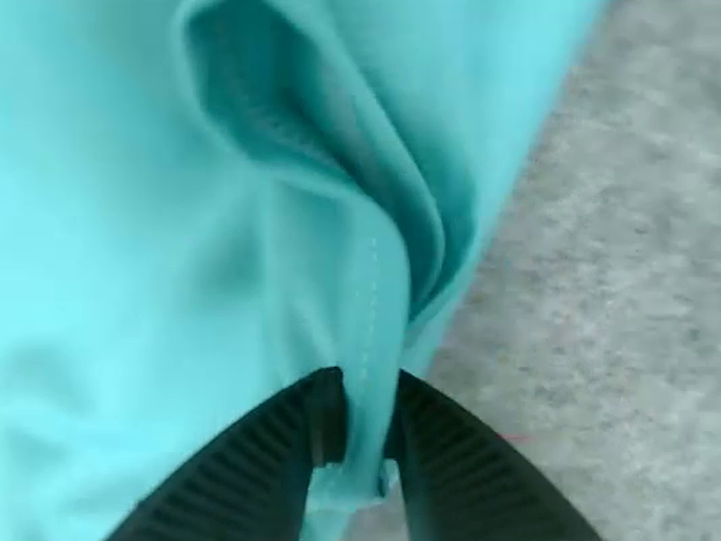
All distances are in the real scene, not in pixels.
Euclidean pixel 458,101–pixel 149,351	95 millimetres.
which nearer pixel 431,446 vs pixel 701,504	Pixel 431,446.
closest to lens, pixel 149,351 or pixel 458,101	Pixel 458,101.
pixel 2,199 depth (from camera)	143 millimetres.
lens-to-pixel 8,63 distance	134 millimetres.
